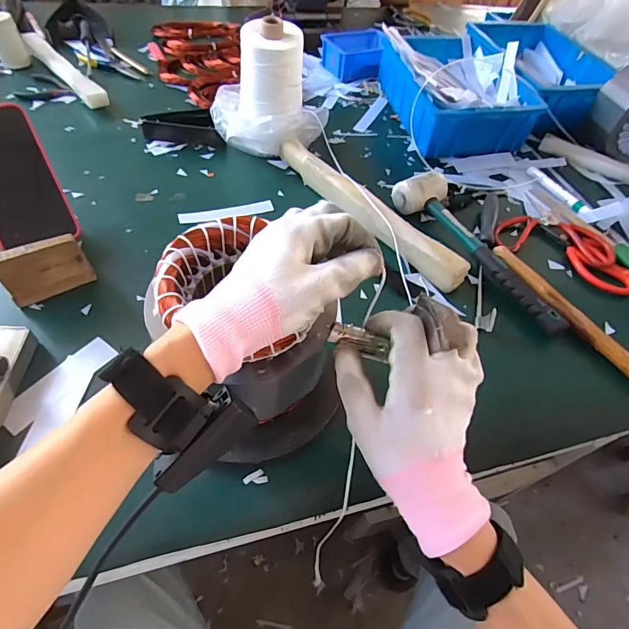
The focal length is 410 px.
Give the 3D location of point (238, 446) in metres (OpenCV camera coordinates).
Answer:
(-0.067, 0.117, 0.362)

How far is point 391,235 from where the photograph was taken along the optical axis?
20.60 inches

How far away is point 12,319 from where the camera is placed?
429mm

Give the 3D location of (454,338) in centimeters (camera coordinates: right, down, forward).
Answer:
(8.7, 1.5, 25.8)

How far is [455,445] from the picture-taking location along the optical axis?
27.2 centimetres

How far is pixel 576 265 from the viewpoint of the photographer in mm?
556

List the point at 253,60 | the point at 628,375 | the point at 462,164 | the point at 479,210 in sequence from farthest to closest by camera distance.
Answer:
the point at 462,164, the point at 479,210, the point at 253,60, the point at 628,375

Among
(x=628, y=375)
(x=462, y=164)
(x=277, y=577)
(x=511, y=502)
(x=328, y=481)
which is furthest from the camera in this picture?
(x=511, y=502)

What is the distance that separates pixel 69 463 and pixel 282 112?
538mm

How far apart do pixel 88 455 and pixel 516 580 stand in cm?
25.5

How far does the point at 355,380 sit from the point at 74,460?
163mm

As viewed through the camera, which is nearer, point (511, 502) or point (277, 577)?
point (277, 577)

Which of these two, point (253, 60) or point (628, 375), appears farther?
point (253, 60)

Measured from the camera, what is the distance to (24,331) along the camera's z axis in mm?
391

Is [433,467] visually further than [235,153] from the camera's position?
No

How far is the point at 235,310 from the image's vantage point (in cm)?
23.1

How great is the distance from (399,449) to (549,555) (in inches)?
44.90

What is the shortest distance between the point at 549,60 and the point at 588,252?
1.620 feet

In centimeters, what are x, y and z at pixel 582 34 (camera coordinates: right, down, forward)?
(49.5, -51.8, 77.1)

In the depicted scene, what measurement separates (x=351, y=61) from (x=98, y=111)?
0.46m

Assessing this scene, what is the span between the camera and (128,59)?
766mm

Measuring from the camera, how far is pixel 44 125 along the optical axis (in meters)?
0.62

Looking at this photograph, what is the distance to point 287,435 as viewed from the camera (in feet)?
1.23
